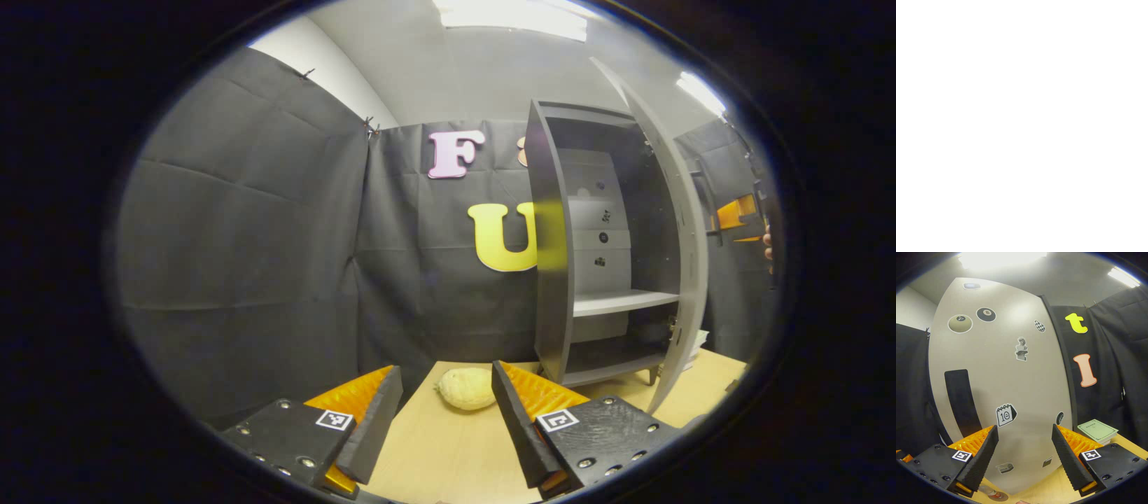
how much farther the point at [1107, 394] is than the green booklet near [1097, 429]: 24.5 cm.
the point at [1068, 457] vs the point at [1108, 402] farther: The point at [1108, 402].
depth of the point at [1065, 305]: 87.4 cm.
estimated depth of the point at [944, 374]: 13.5 cm.
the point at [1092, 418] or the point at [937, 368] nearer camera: The point at [937, 368].
